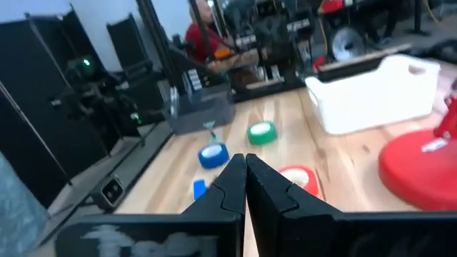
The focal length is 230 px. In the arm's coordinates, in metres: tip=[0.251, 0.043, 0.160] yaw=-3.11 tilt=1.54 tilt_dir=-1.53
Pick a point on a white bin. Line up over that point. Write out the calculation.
White bin: at (383, 96)
Going straight down, the gripper lands: below the image
Offset right in the image ~ 0.221 m
Offset up in the image ~ 0.283 m
Image right, in the arm's axes = (cos(yaw), sin(yaw)) = (cos(-3.11), sin(-3.11)) = (-1.000, -0.032)
Image up, in the arm's axes = (-sin(yaw), cos(yaw)) = (0.032, -1.000)
Move = offset right * image right + offset up * image up = 0.221 * (-1.000, -0.032) + 0.283 * (0.032, -1.000) = (-0.212, -0.290) m
Target = tip + move = (0.251, 0.043) + (-0.212, -0.290) = (0.039, -0.247) m
Length of the move = sqrt((-0.212)**2 + (-0.290)**2) = 0.359 m
Lined up before the move (within 0.02 m)? 0.359 >= 0.02, so no
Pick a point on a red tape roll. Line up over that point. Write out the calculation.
Red tape roll: at (297, 173)
Going straight down, the gripper lands: below the image
Offset right in the image ~ 0.041 m
Offset up in the image ~ 0.199 m
Image right, in the arm's axes = (cos(yaw), sin(yaw)) = (cos(-3.11), sin(-3.11)) = (-1.000, -0.032)
Image up, in the arm's axes = (-sin(yaw), cos(yaw)) = (0.032, -1.000)
Move = offset right * image right + offset up * image up = 0.041 * (-1.000, -0.032) + 0.199 * (0.032, -1.000) = (-0.035, -0.200) m
Target = tip + move = (0.251, 0.043) + (-0.035, -0.200) = (0.216, -0.157) m
Length of the move = sqrt((-0.035)**2 + (-0.200)**2) = 0.203 m
Lined up before the move (within 0.02 m)? 0.203 >= 0.02, so no
